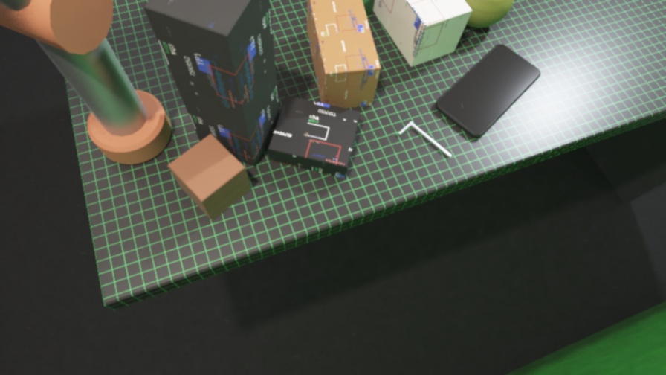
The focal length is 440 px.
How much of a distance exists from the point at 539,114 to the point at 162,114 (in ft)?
1.469

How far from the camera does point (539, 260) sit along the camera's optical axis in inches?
49.35

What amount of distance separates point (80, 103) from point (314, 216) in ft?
1.006

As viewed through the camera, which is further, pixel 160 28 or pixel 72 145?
pixel 72 145

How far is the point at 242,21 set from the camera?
323 mm

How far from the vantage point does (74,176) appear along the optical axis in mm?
1272

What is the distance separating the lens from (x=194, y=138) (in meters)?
0.500

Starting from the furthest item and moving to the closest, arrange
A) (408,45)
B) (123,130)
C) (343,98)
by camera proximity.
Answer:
(408,45), (343,98), (123,130)

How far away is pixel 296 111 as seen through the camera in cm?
49.0

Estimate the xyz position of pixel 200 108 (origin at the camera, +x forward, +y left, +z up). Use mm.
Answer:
(415, 126, 75)

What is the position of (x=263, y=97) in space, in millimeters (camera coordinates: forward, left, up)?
(429, 68, 89)

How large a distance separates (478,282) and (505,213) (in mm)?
237

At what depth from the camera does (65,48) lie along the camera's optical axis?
1.034 feet

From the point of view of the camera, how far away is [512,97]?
54.2 centimetres

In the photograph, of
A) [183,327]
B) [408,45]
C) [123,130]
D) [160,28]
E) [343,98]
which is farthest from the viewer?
[183,327]

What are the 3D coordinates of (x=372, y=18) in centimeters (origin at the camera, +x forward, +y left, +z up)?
(59.4, -5.3, 23.0)

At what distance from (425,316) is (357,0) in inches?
35.20

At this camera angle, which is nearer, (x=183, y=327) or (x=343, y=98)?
(x=343, y=98)

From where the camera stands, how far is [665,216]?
52.70 inches

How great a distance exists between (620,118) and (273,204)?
1.460 feet

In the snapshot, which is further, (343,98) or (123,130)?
(343,98)

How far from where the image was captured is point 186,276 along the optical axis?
1.430ft

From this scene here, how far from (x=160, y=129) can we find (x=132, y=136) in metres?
0.029
